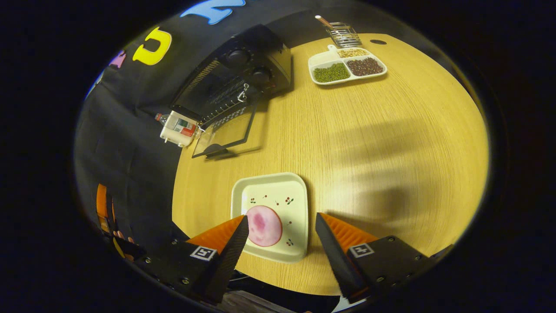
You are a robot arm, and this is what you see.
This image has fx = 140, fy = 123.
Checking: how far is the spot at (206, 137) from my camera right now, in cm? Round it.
About 34 centimeters from the camera.

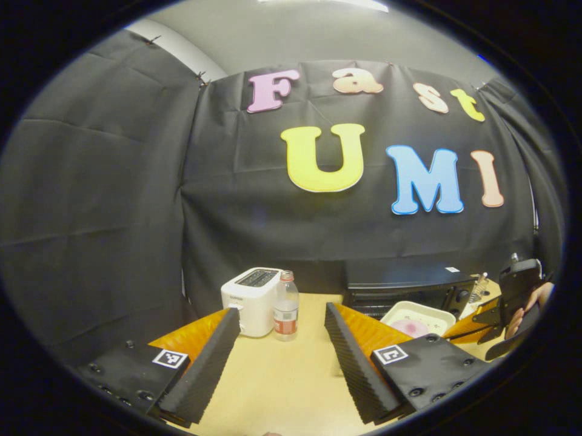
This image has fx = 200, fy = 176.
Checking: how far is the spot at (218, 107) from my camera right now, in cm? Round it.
About 86 centimeters from the camera.

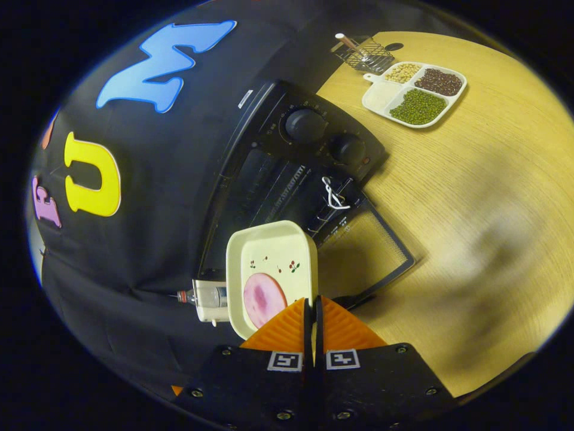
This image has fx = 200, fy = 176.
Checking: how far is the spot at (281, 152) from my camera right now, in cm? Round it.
About 18 centimeters from the camera.

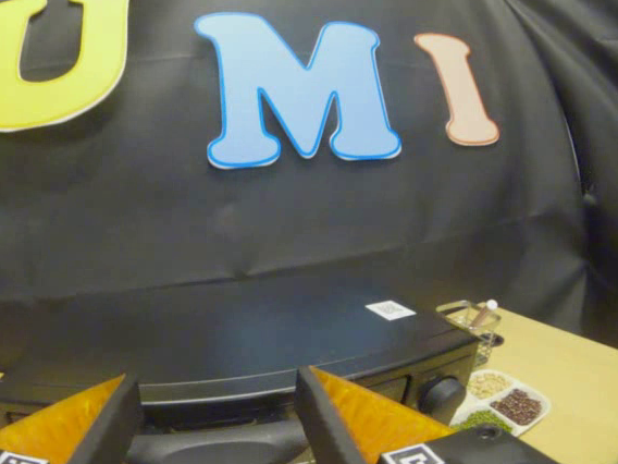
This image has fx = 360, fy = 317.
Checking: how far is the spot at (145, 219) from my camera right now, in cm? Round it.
About 47 centimeters from the camera.

